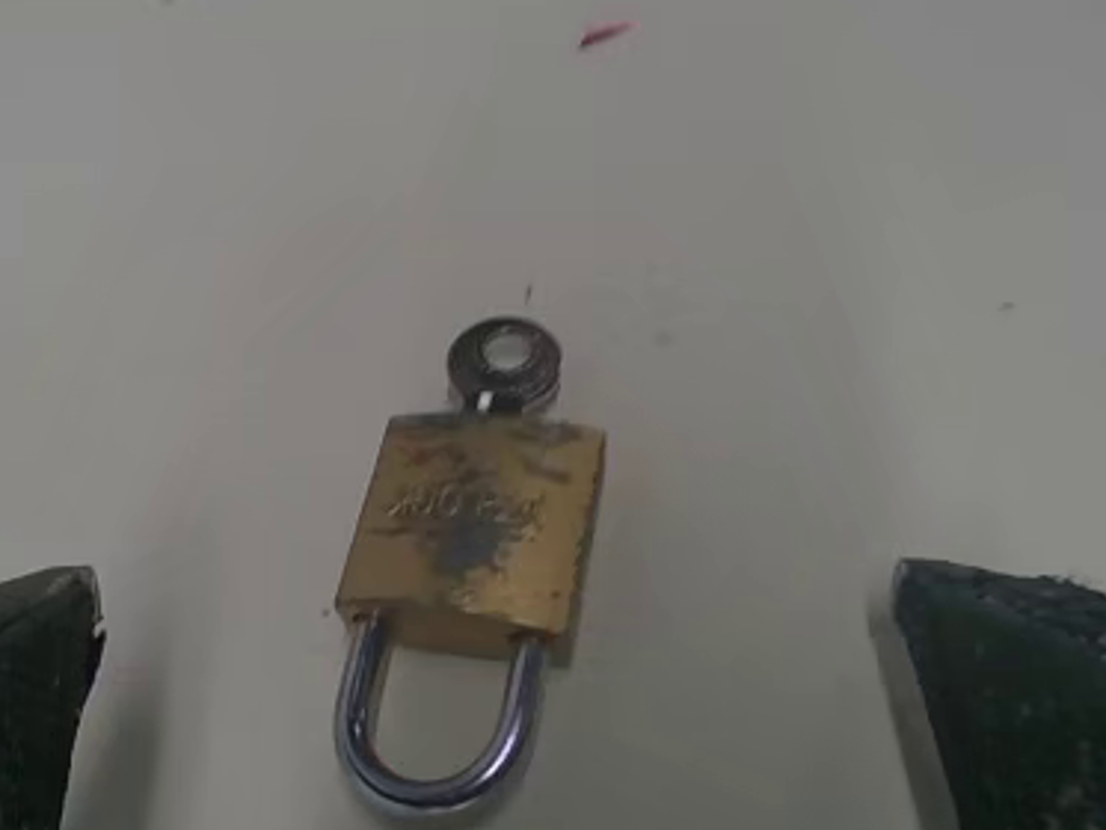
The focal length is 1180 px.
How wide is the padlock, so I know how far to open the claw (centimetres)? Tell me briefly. Best guess: 2.2 cm.
